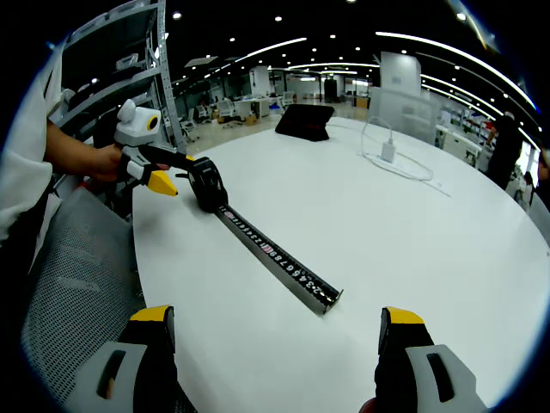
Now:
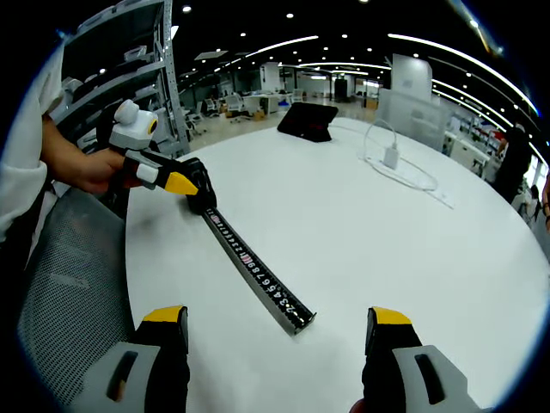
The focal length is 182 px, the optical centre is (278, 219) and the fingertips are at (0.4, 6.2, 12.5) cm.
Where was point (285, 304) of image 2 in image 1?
[311, 286]
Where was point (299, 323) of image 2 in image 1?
[327, 302]
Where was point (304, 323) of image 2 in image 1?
[332, 301]
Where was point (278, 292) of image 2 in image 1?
[303, 276]
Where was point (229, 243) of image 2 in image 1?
[247, 235]
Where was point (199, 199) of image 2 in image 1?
[211, 197]
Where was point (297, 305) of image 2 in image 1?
[323, 286]
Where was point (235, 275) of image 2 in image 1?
[254, 265]
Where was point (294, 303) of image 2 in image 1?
[320, 284]
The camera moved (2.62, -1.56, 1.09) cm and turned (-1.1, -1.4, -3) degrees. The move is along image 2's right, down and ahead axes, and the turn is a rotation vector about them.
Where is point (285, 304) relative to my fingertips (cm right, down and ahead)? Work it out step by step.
In image 1: (311, 286)
Lens distortion: small
With the camera's turn undone = (311, 286) rotated by (1.1, 1.4, 3) degrees = (312, 284)
Parallax in x = 312 - 285 = 27 px
Pixels from centre = 312 - 278 = 34 px
Depth = (focal length · move right - pixels from centre · move ahead) / parallax = (182 · 2.62 - 34 · 1.09) / 27 = (476.84 - 37.06) / 27 = 439.78 / 27 = 16.3 cm
Right of the camera ≈ 0.7 cm
Down from the camera ≈ 8.2 cm
From the fingertips = (right, down, depth) - fingertips = (0.7, 8.2, 16.3) - (0.4, 6.2, 12.5) = (0.3, 2.0, 3.8) cm
Would closing now pinch that exact spot? no
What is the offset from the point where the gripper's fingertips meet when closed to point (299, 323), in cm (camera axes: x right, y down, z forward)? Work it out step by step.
In image 1: (327, 302)
Lens distortion: too large to triangulate
Depth ≈ 14.2 cm
Right of the camera ≈ 1.9 cm
Down from the camera ≈ 9.2 cm
From the fingertips = (right, down, depth) - fingertips = (1.9, 9.2, 14.2) - (0.4, 6.2, 12.5) = (1.5, 3.0, 1.7) cm
Would closing now pinch that exact spot? no
